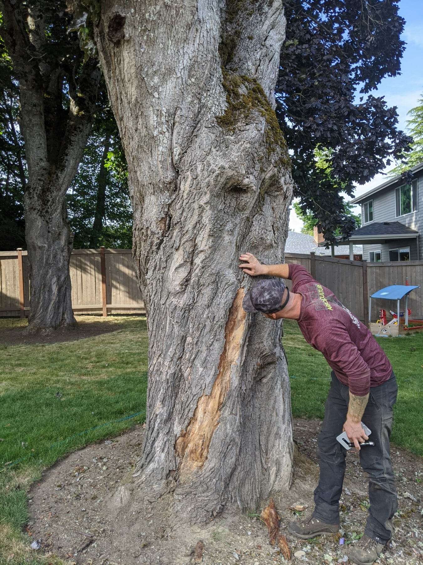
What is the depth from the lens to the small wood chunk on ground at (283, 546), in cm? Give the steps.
Edges: (279, 532), (288, 560)
Physical size parallel to the image plane ≈ 18.4 cm
Apparent size = √((288 − 279)² + (560 − 532)²) = 29 px
Focal length ≈ 410 px
Distance from the camera = focal length × physical size / apparent size = 410 × 18.4 / 29 = 260.1 cm
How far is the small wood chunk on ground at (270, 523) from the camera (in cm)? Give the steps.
Edges: (271, 497), (272, 545)
Physical size parallel to the image plane ≈ 32.7 cm
Apparent size = √((272 − 271)² + (545 − 497)²) = 48 px
Distance from the camera = focal length × physical size / apparent size = 410 × 32.7 / 48 = 279.3 cm
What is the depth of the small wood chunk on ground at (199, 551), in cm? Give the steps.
Edges: (200, 540), (198, 562)
Physical size parallel to the image plane ≈ 13.2 cm
Apparent size = √((200 − 198)² + (562 − 540)²) = 22 px
Distance from the camera = focal length × physical size / apparent size = 410 × 13.2 / 22 = 246.0 cm
